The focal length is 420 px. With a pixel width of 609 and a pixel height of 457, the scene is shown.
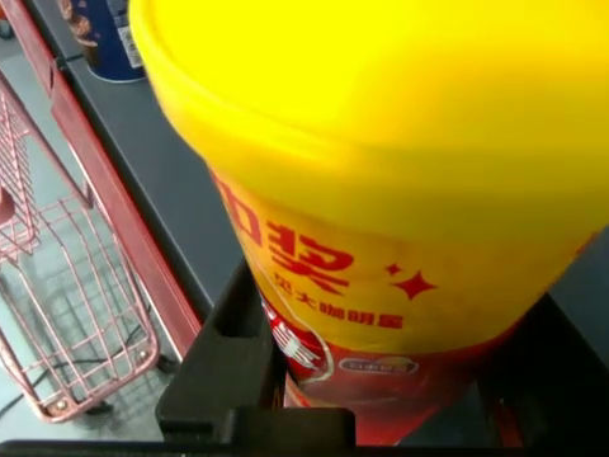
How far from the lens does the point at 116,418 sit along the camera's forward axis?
105.8 centimetres

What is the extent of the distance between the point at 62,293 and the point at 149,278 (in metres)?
1.12

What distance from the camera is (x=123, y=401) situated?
107.2cm

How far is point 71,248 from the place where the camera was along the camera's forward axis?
1.30 m

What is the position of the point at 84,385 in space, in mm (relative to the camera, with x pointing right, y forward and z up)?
(-538, 1077, -388)

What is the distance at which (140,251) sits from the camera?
0.947 feet

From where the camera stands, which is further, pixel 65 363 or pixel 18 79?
pixel 18 79

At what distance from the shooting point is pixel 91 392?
106.3 cm

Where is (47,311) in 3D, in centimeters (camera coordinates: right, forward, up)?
(-70.0, 121.0, -23.0)

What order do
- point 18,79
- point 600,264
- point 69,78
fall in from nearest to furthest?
point 600,264 → point 69,78 → point 18,79

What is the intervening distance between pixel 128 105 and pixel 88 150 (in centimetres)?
4.7

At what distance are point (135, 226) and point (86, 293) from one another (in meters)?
1.08

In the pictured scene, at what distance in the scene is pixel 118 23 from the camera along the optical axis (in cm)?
32.2

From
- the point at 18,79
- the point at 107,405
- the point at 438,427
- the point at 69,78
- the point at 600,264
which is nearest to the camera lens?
the point at 438,427

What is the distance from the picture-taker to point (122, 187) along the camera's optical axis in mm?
307

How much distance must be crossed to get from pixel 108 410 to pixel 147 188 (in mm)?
974

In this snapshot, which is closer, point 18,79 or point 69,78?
point 69,78

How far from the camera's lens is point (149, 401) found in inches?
42.06

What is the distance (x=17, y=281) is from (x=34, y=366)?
27.9 centimetres

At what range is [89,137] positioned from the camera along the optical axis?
336mm

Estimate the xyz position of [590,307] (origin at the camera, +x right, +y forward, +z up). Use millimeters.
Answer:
(181, 247, -50)

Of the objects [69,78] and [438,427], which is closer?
[438,427]
